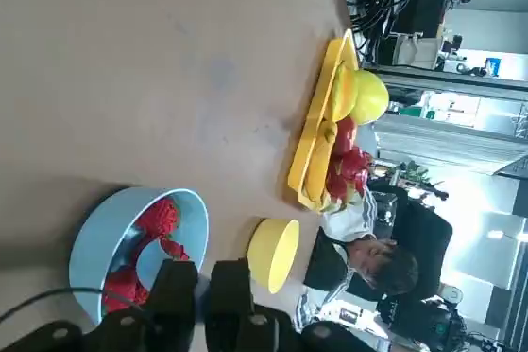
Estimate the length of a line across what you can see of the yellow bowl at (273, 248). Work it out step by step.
True span ≈ 10.0 cm
Edge pixels: (261, 284), (282, 219)
Span in pixels = √((282 - 261)² + (284 - 219)²) = 68 px
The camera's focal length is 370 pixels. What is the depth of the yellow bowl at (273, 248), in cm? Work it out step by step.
Depth = focal length × true span / span in pixels = 370 × 10.0 / 68 = 54.4 cm
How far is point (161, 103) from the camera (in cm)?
30.5
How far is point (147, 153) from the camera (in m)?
0.30
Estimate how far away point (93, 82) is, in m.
0.24
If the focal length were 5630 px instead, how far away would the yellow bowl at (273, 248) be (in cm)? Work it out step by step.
Depth = focal length × true span / span in pixels = 5630 × 10.0 / 68 = 827.9 cm
